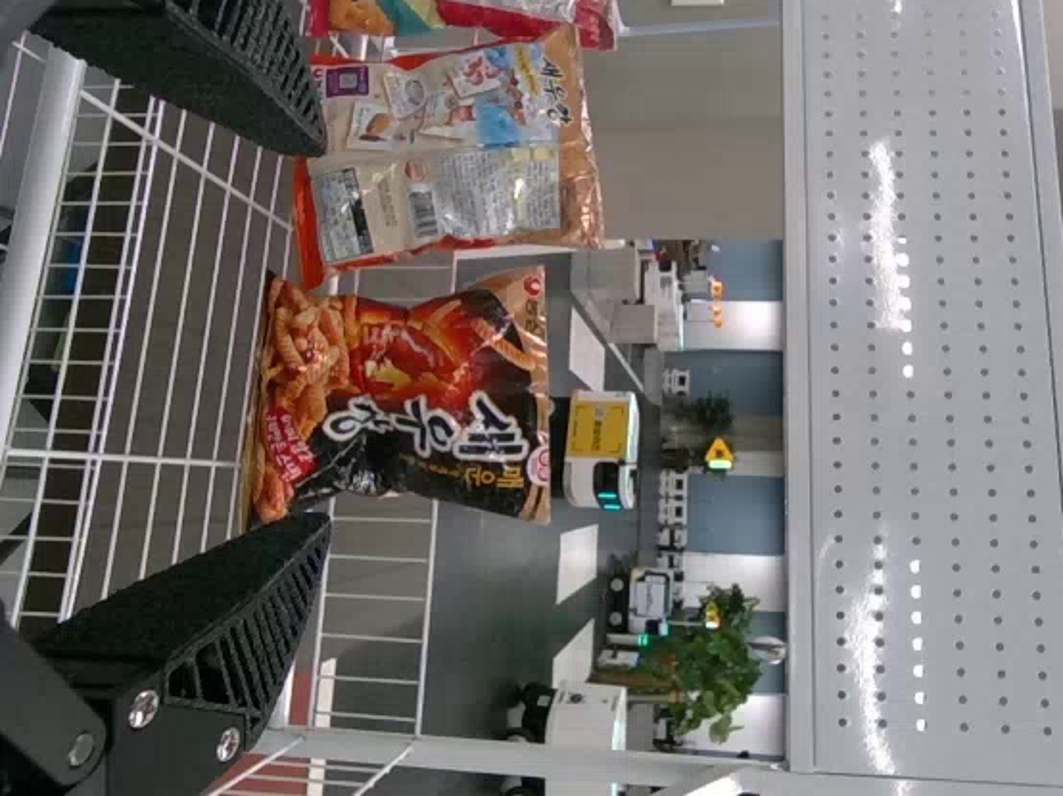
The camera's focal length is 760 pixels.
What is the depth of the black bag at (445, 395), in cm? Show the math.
True span ≈ 18.6 cm
Edge pixels: (253, 398), (550, 394)
Span in pixels = √((550 - 253)² + (398 - 394)²) = 297 px
Depth = focal length × true span / span in pixels = 760 × 18.6 / 297 = 47.6 cm
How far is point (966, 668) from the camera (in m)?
0.479
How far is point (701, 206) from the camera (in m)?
2.149
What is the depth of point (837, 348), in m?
0.528
